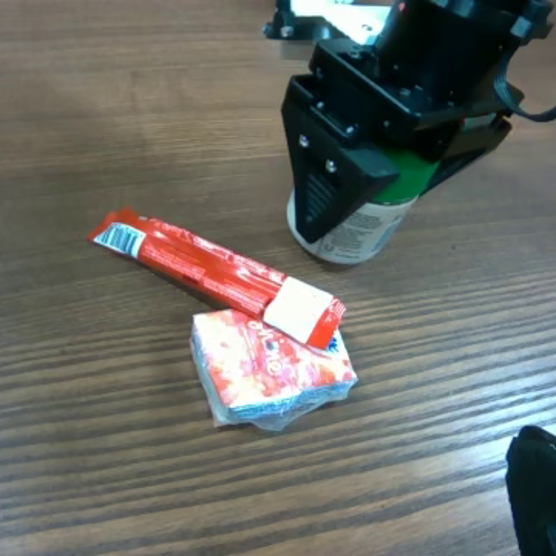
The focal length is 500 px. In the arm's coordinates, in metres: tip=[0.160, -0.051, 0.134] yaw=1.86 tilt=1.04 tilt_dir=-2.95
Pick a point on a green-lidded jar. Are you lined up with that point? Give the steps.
Green-lidded jar: at (354, 241)
Spot straight below the gripper: (192, 539)
Offset right in the picture ≈ 0.080 m
Offset up in the picture ≈ 0.154 m
Picture right, in the arm's axes = (cos(yaw), sin(yaw)) = (cos(1.86), sin(1.86)) = (-0.285, 0.958)
Picture up, in the arm's axes = (-sin(yaw), cos(yaw)) = (-0.958, -0.285)
Move = offset right × picture right + offset up × picture up = 0.080 × (-0.285, 0.958) + 0.154 × (-0.958, -0.285) = (-0.170, 0.033) m
Target = tip + move = (0.160, -0.051) + (-0.170, 0.033) = (-0.010, -0.018) m
Distance to move = √((-0.170)² + 0.033²) = 0.173 m
Lined up (within 0.02 m)? 0.173 ≥ 0.02, so no
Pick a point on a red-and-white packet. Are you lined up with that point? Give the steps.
Red-and-white packet: at (275, 298)
Spot straight below the gripper: (192, 539)
Offset right in the picture ≈ 0.031 m
Offset up in the picture ≈ 0.105 m
Picture right, in the arm's axes = (cos(yaw), sin(yaw)) = (cos(1.86), sin(1.86)) = (-0.285, 0.958)
Picture up, in the arm's axes = (-sin(yaw), cos(yaw)) = (-0.958, -0.285)
Move = offset right × picture right + offset up × picture up = 0.031 × (-0.285, 0.958) + 0.105 × (-0.958, -0.285) = (-0.109, 0.000) m
Target = tip + move = (0.160, -0.051) + (-0.109, 0.000) = (0.051, -0.051) m
Distance to move = √((-0.109)² + 0.000²) = 0.109 m
Lined up (within 0.02 m)? 0.109 ≥ 0.02, so no
